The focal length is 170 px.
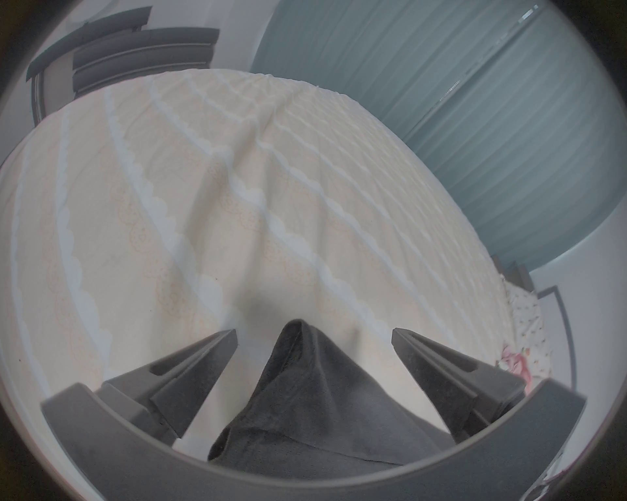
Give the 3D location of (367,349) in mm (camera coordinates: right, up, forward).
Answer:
(48, -87, 132)

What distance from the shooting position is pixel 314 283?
5.35 inches

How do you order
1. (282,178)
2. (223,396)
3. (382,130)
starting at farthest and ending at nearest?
1. (382,130)
2. (282,178)
3. (223,396)

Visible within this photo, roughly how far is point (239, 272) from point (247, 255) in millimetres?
14

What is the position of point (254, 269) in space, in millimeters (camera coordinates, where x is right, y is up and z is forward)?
(-41, -14, 117)

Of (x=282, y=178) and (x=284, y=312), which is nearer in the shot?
(x=284, y=312)

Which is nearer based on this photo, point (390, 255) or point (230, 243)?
point (230, 243)

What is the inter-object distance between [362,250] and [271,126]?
235 millimetres

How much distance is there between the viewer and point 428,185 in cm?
54.5

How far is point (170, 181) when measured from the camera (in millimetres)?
113

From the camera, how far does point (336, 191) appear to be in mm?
213

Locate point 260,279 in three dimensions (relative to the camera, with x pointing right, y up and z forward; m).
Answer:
(-0.037, -0.020, 0.117)

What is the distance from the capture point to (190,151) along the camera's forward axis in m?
0.136

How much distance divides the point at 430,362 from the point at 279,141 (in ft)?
0.899

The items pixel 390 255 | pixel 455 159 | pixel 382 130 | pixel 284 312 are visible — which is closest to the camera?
pixel 284 312

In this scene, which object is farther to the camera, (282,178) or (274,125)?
(274,125)

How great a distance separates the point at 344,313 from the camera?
0.138 m

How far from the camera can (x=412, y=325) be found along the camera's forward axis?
172 millimetres

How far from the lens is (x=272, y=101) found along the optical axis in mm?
249

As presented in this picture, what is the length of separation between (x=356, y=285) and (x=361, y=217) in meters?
0.096

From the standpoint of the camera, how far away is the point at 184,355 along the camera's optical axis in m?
0.054

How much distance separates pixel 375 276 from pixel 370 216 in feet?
0.294

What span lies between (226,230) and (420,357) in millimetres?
144
